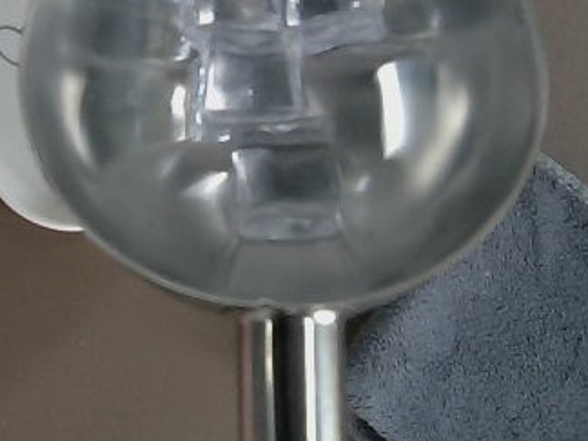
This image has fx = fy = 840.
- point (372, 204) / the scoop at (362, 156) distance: 0.9 cm
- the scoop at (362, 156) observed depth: 14.9 cm
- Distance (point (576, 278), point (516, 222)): 3.1 cm
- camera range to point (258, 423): 11.3 cm
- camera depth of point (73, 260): 30.9 cm
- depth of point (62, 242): 31.0 cm
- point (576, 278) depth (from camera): 32.9 cm
